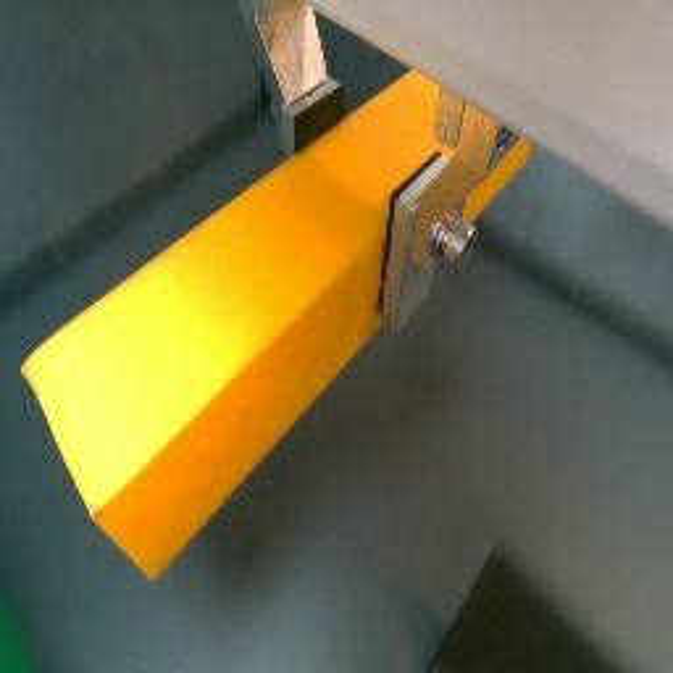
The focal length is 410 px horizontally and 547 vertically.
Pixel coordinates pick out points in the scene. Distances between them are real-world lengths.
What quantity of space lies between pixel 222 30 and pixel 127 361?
286 millimetres

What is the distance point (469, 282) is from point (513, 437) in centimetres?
7.9

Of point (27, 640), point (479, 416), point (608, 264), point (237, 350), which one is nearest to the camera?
point (237, 350)

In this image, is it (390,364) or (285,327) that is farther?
(390,364)

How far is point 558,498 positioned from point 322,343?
134 millimetres

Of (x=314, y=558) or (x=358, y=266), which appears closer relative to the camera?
(x=358, y=266)

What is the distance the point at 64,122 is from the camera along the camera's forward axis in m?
0.254

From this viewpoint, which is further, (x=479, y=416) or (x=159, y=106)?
(x=159, y=106)

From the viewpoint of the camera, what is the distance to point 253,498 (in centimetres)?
18.4

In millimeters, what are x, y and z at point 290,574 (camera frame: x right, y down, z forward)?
(-16, 72, 168)

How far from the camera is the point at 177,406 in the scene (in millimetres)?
87

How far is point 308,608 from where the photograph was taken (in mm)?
162

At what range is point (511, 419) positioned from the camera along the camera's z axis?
7.93 inches

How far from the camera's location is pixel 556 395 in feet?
0.681

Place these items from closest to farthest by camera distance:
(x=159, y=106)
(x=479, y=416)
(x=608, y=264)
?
(x=479, y=416) → (x=608, y=264) → (x=159, y=106)

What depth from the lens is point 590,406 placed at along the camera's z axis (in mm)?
205

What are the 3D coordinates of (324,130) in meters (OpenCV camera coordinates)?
(-0.001, -0.051, 0.134)

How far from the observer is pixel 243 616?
160 millimetres

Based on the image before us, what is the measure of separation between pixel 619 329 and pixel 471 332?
8.3 centimetres

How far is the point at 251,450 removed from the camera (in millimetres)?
111

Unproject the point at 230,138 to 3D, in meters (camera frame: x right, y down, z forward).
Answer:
(-0.078, -0.120, 0.325)

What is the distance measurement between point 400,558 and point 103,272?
214 mm
